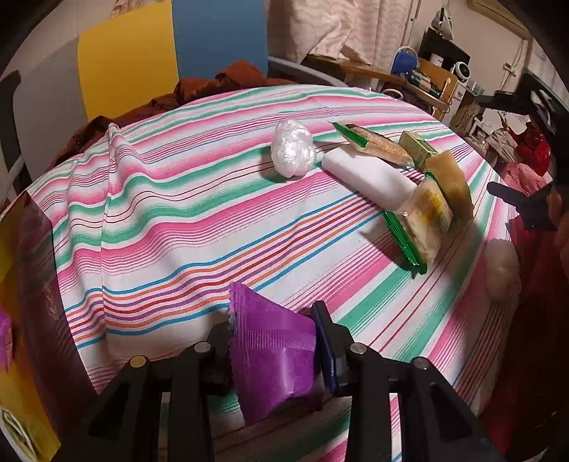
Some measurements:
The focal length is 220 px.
Camera distance of the white block at <370, 176>?

around 187 millimeters

Relative to the camera, is the green box at <416, 146> farther off than the crumpled white wrap at <292, 148>?

yes

Estimate the camera's range to the purple packet at <272, 350>.

around 72 millimeters

Are the camera and the tan sponge at <450, 180> separated by more than 100 millimeters?

yes

Depth reading at the yellow-labelled pack at <423, 222>?

around 144 millimeters

point <219, 365> or the cracker pack at <373, 142> nearer to camera

point <219, 365>

